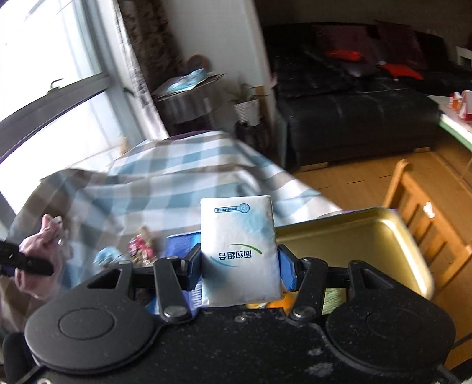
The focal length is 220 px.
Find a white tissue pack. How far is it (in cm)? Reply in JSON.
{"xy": [239, 251], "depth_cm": 12.0}
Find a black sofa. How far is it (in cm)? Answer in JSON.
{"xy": [354, 112], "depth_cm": 89.4}
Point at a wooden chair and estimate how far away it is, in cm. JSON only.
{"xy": [425, 224], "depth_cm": 27.1}
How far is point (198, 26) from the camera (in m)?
0.937
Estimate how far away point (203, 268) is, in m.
0.116
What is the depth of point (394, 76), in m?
1.284
